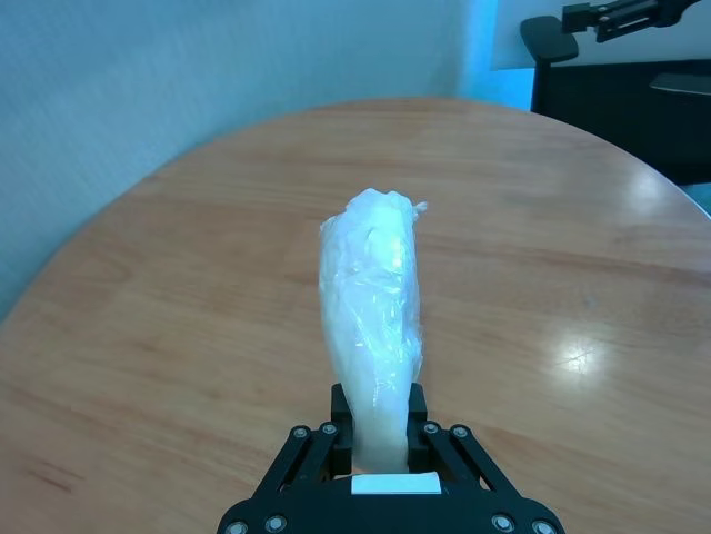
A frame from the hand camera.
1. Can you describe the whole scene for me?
A black gripper holds an elongated whitish item wrapped in clear plastic above a round wood-grain table. A black chair sits past the table at the upper right, and the background on the left is a pale blue surface. Light reflects off the tabletop on the right.
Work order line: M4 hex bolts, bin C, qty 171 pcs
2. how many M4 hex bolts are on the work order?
The work order lists 171 pcs.
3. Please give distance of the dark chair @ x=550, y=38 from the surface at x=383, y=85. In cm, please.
approximately 42 centimetres
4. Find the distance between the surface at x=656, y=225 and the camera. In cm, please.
approximately 33 centimetres
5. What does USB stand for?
Universal Serial Bus
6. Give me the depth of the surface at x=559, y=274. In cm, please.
approximately 32 centimetres
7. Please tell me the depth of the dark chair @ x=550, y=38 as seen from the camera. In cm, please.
approximately 95 centimetres
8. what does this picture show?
It shows a black gripper with a long, pale, plastic-wrapped item between its jaws, over a round wooden table.
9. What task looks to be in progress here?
The gripper seems to be picking up or placing a plastic-wrapped item.
